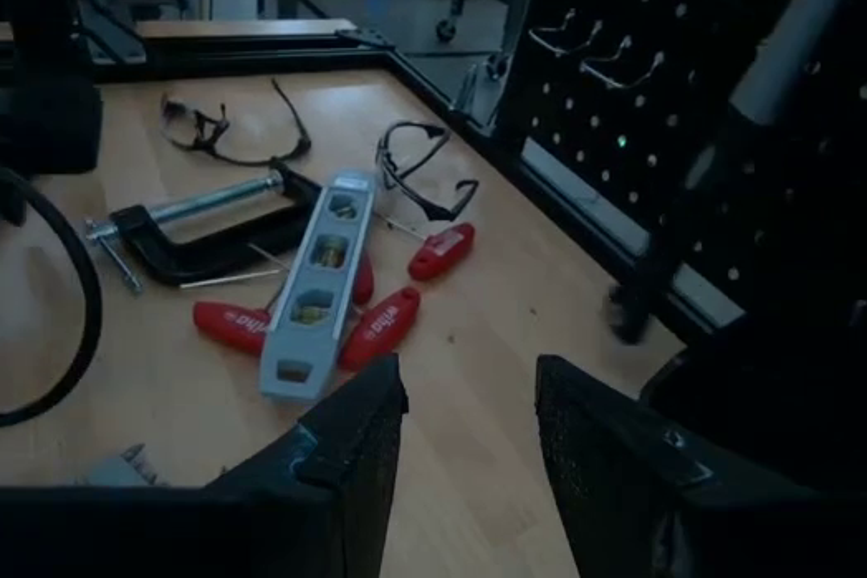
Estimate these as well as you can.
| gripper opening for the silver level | 4.1 centimeters. |
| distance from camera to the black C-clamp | 39.9 centimeters. |
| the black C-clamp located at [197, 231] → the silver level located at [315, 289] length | 12.9 centimeters. |
